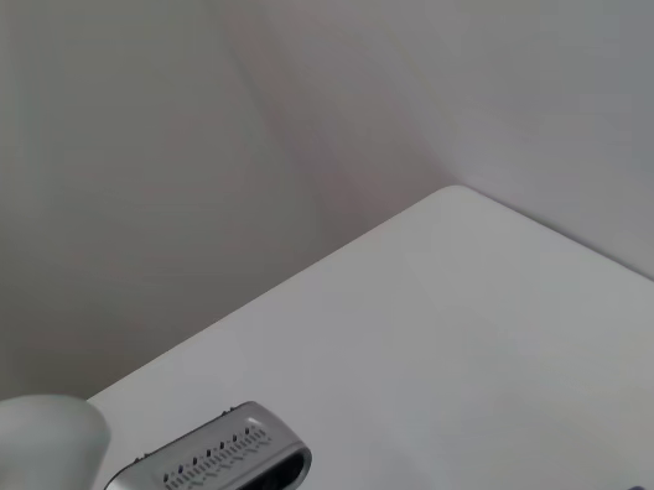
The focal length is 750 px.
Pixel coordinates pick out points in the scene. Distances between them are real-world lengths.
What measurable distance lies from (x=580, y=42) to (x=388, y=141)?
44.7cm

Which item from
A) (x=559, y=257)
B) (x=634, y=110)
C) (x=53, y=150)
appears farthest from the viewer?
(x=53, y=150)

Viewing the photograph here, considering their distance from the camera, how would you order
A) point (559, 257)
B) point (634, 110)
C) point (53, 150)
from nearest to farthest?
point (634, 110) < point (559, 257) < point (53, 150)

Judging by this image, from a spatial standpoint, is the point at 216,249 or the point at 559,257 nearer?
the point at 559,257

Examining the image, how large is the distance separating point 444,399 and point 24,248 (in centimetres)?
96.1

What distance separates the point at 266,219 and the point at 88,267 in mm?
356

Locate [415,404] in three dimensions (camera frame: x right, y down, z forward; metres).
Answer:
(0.070, 0.126, 0.600)

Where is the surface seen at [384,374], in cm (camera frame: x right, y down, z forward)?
(4.9, 11.1, 64.3)

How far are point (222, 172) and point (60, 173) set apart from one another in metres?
0.295

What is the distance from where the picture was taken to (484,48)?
60.2cm

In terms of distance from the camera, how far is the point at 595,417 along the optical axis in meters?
0.520

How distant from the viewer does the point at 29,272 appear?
134.3 centimetres

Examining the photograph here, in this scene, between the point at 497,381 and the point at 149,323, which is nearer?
the point at 497,381

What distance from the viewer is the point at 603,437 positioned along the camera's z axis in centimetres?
50.4

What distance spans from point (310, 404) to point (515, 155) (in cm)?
28.5

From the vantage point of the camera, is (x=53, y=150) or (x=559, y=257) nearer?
(x=559, y=257)

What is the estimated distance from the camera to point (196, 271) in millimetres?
1507

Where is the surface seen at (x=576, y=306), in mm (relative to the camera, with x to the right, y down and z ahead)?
(201, 49, 615)

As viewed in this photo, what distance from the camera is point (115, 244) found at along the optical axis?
1.398 metres

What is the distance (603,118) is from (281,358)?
0.365 meters

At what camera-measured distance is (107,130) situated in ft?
4.208

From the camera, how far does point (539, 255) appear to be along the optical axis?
0.688 m

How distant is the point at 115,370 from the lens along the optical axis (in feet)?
5.016
